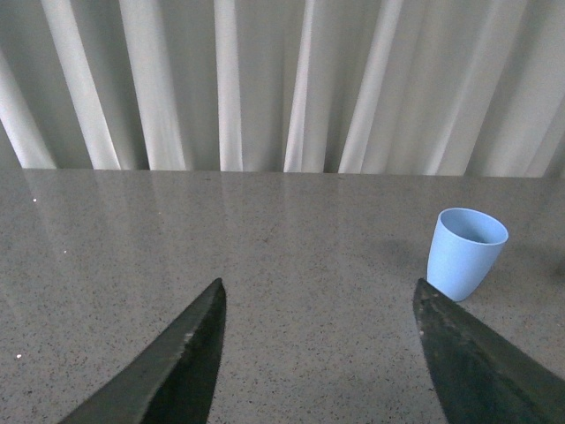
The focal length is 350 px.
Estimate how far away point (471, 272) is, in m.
0.405
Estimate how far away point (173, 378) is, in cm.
6.5
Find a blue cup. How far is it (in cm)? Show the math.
Location: (462, 245)
Edge pixels: (434, 236), (489, 268)
Span in pixels = √((489 - 434)² + (268 - 236)²) = 64 px
Physical span ≈ 7.0 cm
Distance = focal length · physical span / span in pixels = 350 · 7.0 / 64 = 38.3 cm
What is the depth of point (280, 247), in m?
0.528
